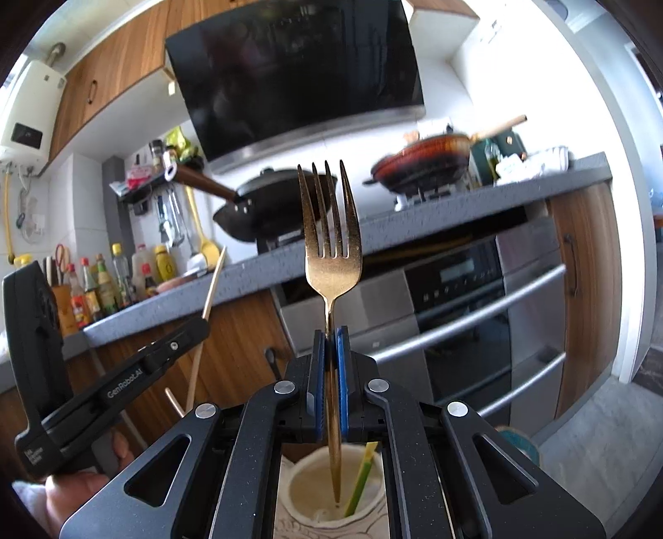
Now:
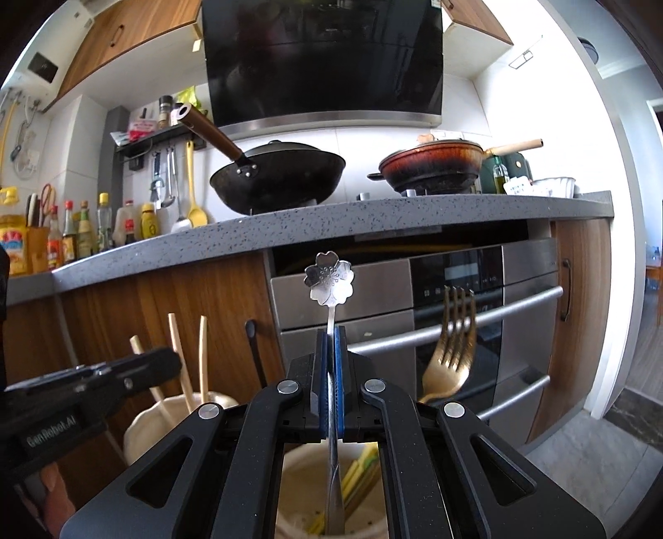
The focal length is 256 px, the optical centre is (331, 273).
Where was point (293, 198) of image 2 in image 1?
[293, 222]
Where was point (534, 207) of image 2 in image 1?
[522, 192]
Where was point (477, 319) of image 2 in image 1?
[481, 313]
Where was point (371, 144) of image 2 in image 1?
[361, 146]
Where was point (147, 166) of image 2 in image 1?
[152, 209]
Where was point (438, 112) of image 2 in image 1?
[421, 103]
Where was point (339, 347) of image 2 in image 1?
on the gripper
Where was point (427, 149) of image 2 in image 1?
[411, 150]
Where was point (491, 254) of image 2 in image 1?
[485, 248]
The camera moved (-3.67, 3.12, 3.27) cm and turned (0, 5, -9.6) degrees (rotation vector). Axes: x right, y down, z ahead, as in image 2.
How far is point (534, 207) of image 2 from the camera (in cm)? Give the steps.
Match in image 1: (522, 192)
Lens distortion: too large to triangulate
Depth ≈ 35.3 cm
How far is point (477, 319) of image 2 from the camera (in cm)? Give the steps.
Match in image 1: (481, 313)
Lens distortion: too large to triangulate
Depth ≈ 33.7 cm
